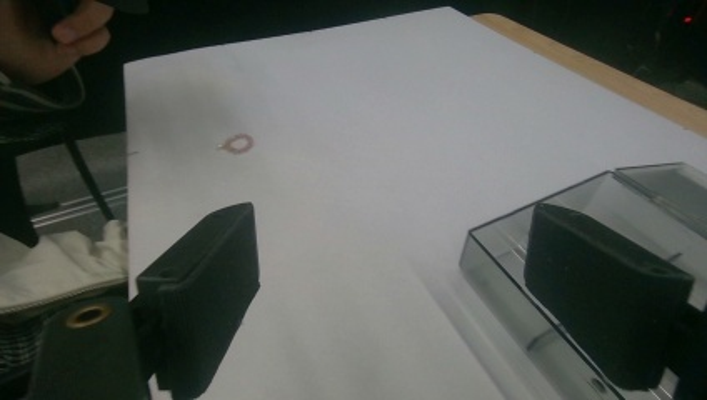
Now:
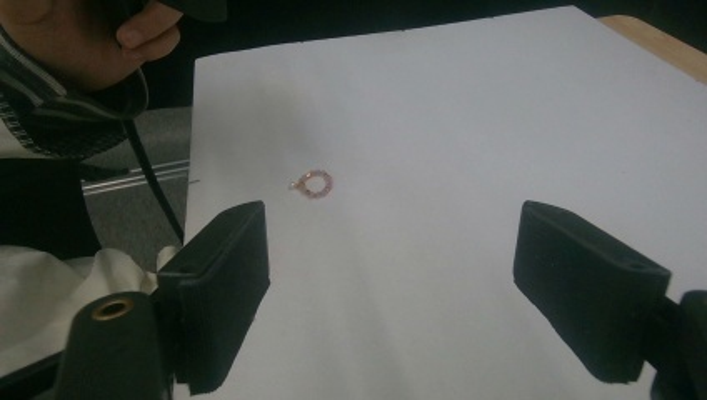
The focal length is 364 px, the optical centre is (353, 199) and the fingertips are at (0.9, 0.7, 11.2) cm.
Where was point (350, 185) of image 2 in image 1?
[269, 142]
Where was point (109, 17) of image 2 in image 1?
[43, 17]
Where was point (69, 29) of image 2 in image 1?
[9, 27]
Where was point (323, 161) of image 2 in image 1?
[244, 127]
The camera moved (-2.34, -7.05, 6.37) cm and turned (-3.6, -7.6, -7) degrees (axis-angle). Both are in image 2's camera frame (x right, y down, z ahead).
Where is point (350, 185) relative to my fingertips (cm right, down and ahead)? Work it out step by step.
Match in image 1: (269, 142)
Lens distortion: small
Without the rotation = (269, 142) rotated by (3.6, 7.6, 7) degrees = (327, 113)
Disparity in y = 113 − 185 = -72 px
Pixels from centre = 113 − 199 = -86 px
Depth = (focal length × move down − pixels from centre × move ahead) / disparity = (364 × (-7.05) − (-86) × 6.37) / (-72) = (-2566.2 − (-547.82)) / (-72) = -2018.38 / (-72) = 28.0 cm
Right of the camera = (x − centre x) × depth / focal length = (350 − 353) × 28.0 / 364 = -0.2 cm
Down from the camera = (y − centre y) × depth / focal length = (185 − 199) × 28.0 / 364 = -1.1 cm
Offset = (right, down, depth) − fingertips = (-0.2, -1.1, 28.0) − (0.9, 0.7, 11.2) = (-1.1, -1.8, 16.8) cm
Is that point where the fingertips would close? no
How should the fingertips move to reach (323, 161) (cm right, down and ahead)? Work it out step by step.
Match in image 1: (244, 127)
Lens distortion: small
Without the rotation = (244, 127) rotated by (3.6, 7.6, 7) degrees = (304, 96)
Disparity in y = 96 − 161 = -65 px
Pixels from centre = 96 − 199 = -103 px
Depth = (focal length × move down − pixels from centre × move ahead) / disparity = (364 × (-7.05) − (-103) × 6.37) / (-65) = (-2566.2 − (-656.11)) / (-65) = -1910.09 / (-65) = 29.4 cm
Right of the camera = (x − centre x) × depth / focal length = (323 − 353) × 29.4 / 364 = -2.4 cm
Down from the camera = (y − centre y) × depth / focal length = (161 − 199) × 29.4 / 364 = -3.1 cm
Offset = (right, down, depth) − fingertips = (-2.4, -3.1, 29.4) − (0.9, 0.7, 11.2) = (-3.3, -3.8, 18.2) cm
Is that point where the fingertips would close? no
